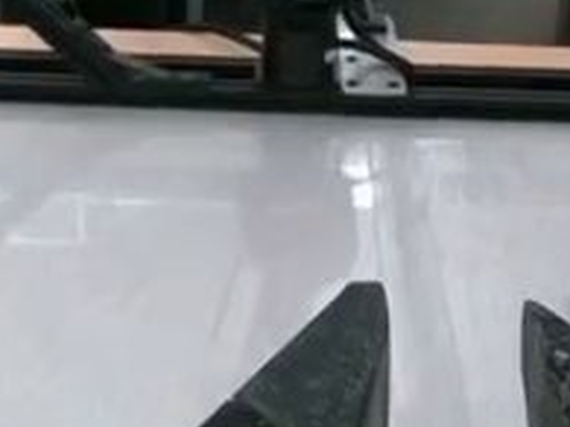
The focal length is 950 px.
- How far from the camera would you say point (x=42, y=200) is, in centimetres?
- 57.5cm or so.
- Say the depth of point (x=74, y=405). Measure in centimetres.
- Point (x=74, y=405) sits about 42.1cm away.
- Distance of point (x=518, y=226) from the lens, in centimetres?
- About 56.0cm.
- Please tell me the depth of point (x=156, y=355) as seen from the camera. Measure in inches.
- Roughly 17.8in.
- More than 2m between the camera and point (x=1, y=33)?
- No
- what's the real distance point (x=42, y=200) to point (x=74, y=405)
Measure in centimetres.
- Straight line: 18.7cm.
